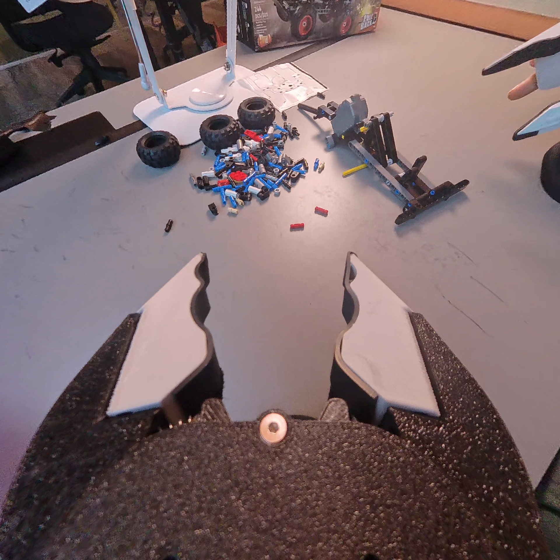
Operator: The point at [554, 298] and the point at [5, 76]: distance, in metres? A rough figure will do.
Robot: Going straight from the point at [554, 298] to the point at [5, 76] covers 3.92 m.
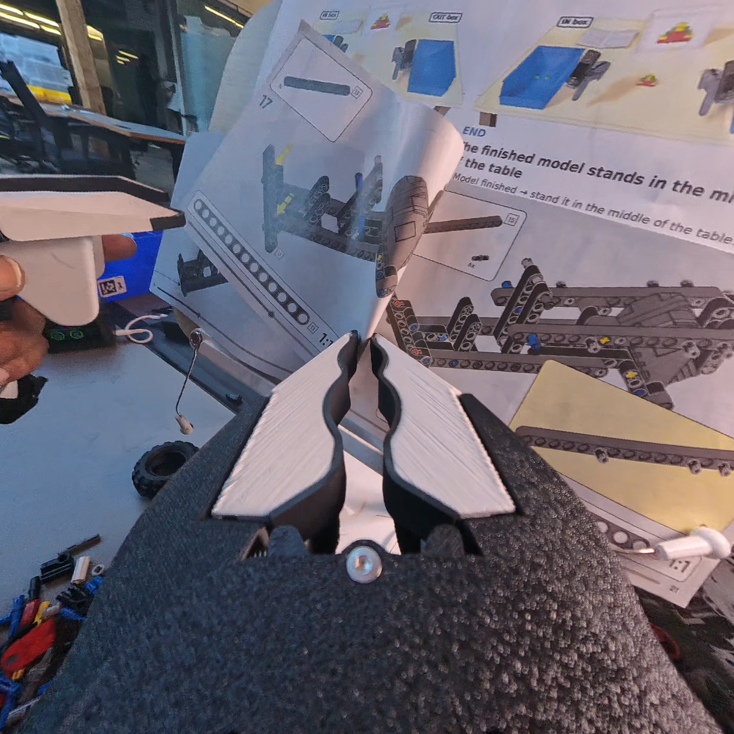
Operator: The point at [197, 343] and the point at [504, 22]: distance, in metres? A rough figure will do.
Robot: Going straight from the point at [197, 343] to the point at [504, 22] covers 0.24 m.
